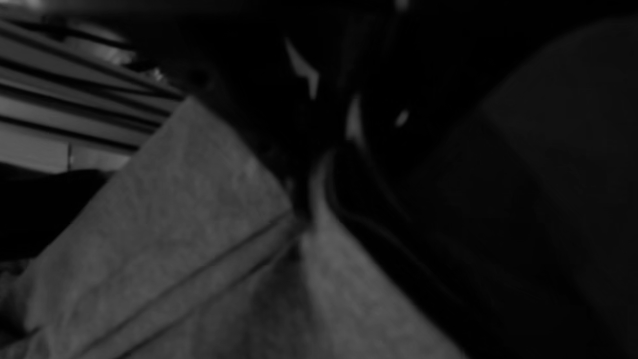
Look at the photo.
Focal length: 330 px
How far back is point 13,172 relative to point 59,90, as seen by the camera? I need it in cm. 58.7 cm
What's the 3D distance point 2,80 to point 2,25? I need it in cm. 5.3 cm
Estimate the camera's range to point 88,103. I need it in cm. 29.0 cm
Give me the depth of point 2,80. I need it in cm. 24.7 cm
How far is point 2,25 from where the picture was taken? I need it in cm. 26.4 cm
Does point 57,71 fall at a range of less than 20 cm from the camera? no
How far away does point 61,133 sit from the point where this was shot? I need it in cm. 30.9 cm
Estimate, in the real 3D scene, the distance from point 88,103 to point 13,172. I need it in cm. 78.0 cm
